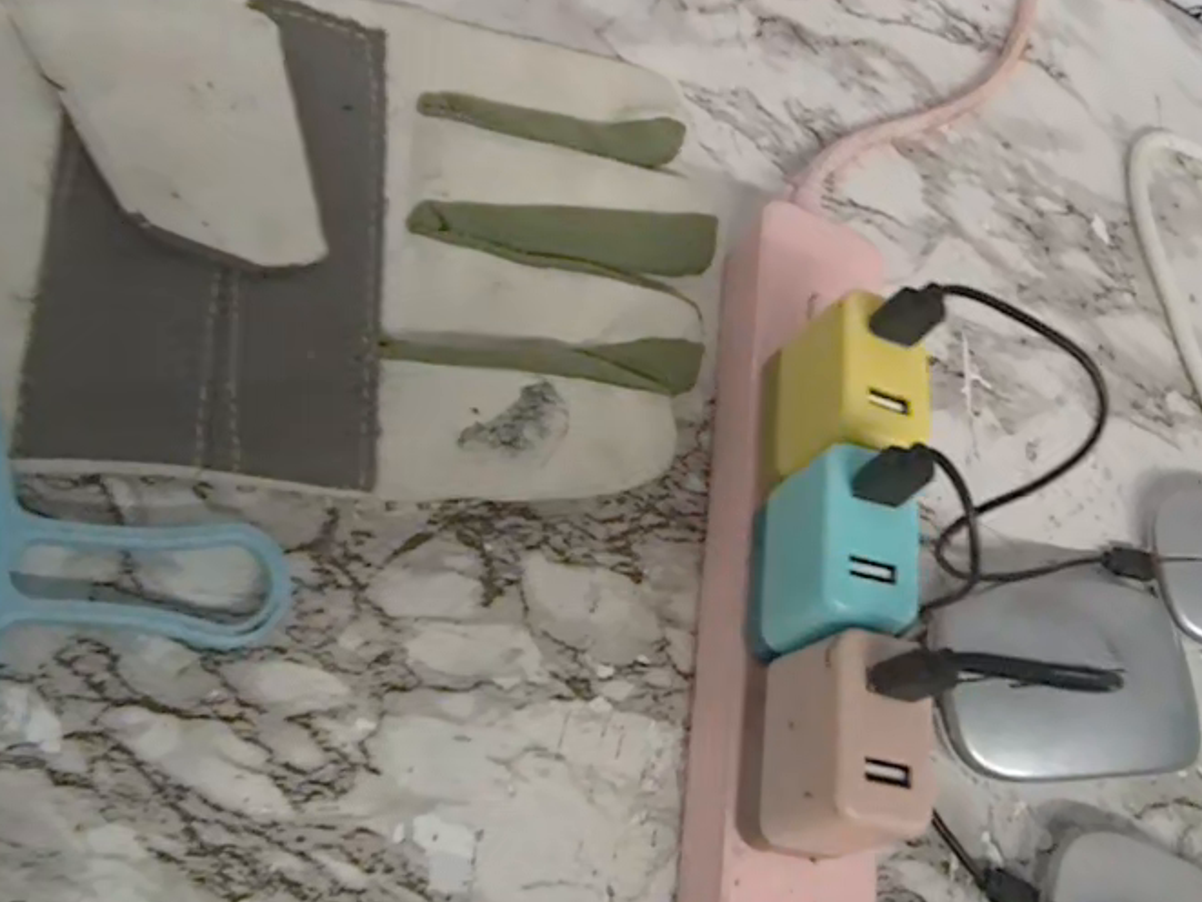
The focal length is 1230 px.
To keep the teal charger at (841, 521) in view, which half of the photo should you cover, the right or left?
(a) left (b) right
(a)
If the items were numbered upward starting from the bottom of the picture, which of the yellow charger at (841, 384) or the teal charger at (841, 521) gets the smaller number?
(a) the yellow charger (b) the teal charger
(b)
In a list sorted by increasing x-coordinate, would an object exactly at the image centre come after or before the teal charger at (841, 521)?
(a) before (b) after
(a)
